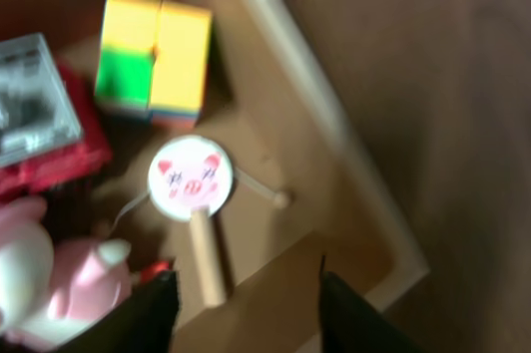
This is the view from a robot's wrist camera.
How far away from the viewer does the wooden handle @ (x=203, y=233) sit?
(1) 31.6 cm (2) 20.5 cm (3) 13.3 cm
2
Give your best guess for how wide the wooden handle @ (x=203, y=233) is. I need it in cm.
1.6 cm
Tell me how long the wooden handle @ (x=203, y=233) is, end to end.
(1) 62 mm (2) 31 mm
1
